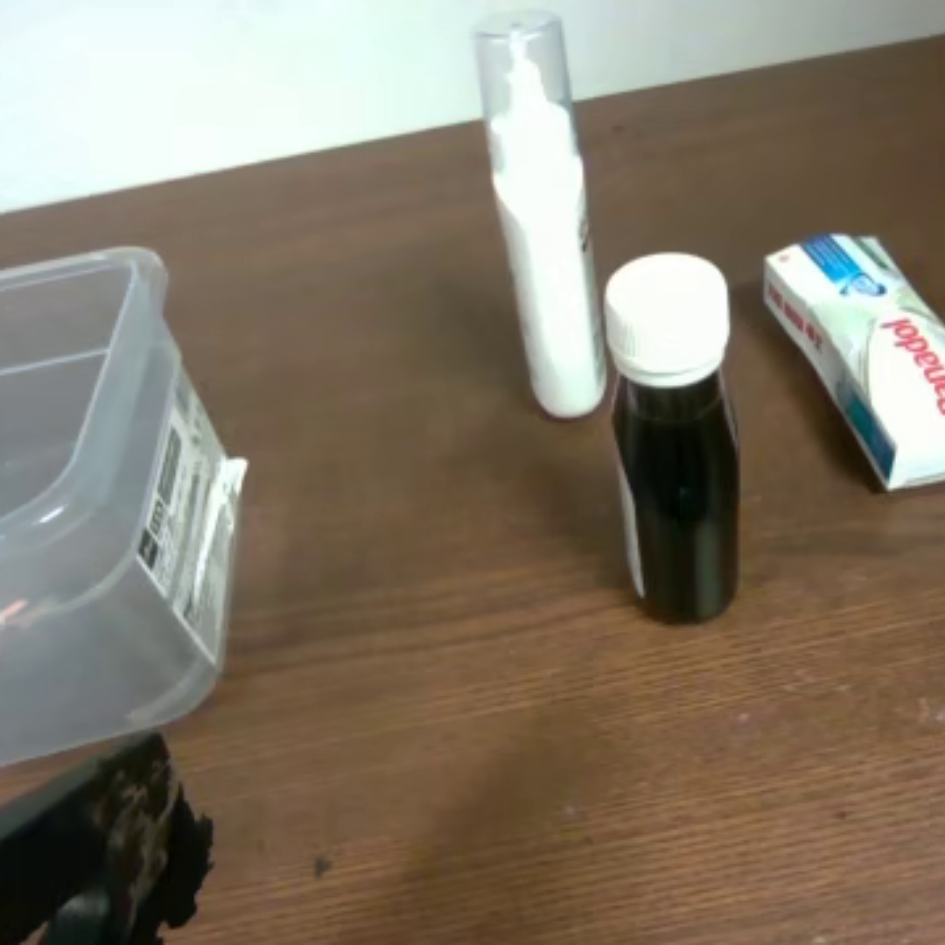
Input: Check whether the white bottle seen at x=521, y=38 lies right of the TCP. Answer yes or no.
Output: no
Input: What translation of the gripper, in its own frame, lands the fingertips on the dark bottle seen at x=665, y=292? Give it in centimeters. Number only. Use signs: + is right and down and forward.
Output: (1.8, -2.5, 13.3)
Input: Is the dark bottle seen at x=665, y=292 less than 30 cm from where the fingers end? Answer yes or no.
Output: yes
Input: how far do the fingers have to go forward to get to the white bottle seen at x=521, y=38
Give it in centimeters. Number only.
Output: 22.7
